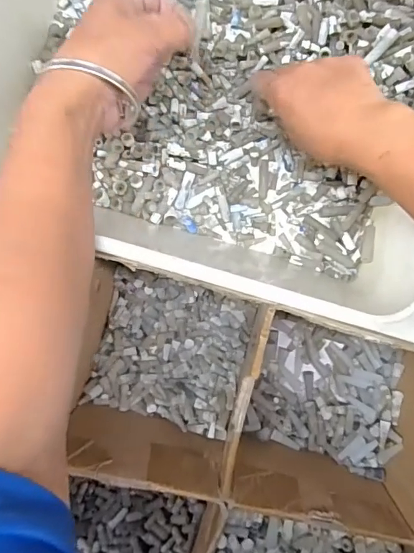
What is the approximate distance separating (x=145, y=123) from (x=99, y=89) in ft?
0.387

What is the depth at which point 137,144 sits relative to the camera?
0.377m

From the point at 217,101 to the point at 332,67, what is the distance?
115mm

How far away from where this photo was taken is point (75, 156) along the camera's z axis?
0.261m

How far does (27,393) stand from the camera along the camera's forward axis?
22.0 cm

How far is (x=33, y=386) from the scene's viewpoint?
0.731 ft

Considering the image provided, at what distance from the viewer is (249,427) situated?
0.382 metres

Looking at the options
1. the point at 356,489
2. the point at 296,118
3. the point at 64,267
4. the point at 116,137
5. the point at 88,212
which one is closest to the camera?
the point at 64,267

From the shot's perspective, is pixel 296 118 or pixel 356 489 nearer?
pixel 296 118

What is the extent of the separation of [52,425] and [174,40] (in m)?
0.229

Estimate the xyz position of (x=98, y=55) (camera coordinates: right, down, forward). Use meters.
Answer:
(-0.063, -0.130, 0.260)

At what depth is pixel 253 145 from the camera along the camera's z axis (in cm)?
37.7

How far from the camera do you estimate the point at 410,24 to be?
33.9cm

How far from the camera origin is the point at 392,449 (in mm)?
361

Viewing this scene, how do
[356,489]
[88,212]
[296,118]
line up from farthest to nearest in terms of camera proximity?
[356,489], [296,118], [88,212]

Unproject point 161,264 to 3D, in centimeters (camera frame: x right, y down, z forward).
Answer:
(-2.7, -0.9, 28.7)

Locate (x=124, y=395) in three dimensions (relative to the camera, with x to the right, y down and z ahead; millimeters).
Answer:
(-66, 94, 386)

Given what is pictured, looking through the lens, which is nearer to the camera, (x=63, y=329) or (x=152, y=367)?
(x=63, y=329)

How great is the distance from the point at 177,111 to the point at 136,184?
0.070 m

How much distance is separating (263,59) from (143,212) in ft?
0.534

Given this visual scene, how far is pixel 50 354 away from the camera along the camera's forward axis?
0.231 m

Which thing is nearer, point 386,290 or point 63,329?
point 63,329

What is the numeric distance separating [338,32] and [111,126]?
201mm
